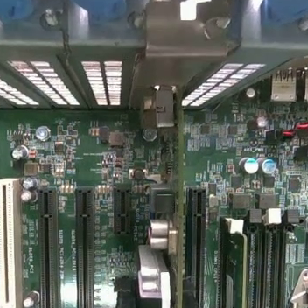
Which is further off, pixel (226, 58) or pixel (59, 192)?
Pixel (59, 192).
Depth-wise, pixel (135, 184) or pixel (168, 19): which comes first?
Pixel (168, 19).
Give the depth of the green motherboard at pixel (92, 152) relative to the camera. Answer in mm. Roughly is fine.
190 millimetres.
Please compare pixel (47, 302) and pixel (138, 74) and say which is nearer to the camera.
Pixel (138, 74).
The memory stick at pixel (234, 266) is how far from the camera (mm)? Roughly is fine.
179 millimetres.
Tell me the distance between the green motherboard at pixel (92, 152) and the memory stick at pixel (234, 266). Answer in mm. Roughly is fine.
97 millimetres.
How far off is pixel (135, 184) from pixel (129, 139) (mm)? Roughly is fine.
25 millimetres.
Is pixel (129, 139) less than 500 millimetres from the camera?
Yes.
